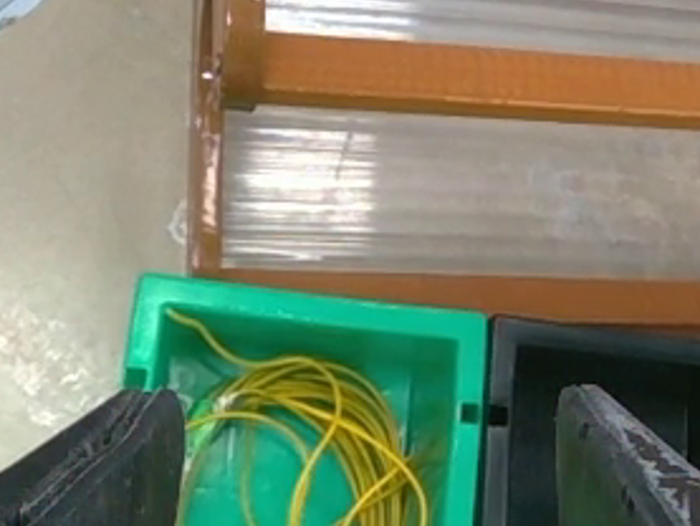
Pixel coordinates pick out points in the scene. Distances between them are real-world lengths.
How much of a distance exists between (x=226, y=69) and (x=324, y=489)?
19.9cm

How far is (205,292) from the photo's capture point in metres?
0.366

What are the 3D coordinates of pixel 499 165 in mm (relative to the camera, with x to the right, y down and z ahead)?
(67, -43, 480)

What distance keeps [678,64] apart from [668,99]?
0.54 inches

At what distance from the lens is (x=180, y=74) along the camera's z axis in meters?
0.463

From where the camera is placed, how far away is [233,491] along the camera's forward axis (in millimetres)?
426

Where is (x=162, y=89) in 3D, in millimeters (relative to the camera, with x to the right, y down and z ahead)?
(-78, -73, 460)

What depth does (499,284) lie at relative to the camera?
446 millimetres

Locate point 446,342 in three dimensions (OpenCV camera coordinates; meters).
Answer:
(0.034, 0.028, 0.382)

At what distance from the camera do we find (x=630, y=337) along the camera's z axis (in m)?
0.385

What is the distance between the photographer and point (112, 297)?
0.439 meters

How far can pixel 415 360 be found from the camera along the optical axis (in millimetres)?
411

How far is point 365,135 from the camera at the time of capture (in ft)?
1.547

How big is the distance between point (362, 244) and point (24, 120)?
146 millimetres

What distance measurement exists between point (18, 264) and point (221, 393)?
9.9cm

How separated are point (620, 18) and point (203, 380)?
0.814 ft

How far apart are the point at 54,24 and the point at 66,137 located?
0.164 feet

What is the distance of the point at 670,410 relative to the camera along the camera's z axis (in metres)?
0.455
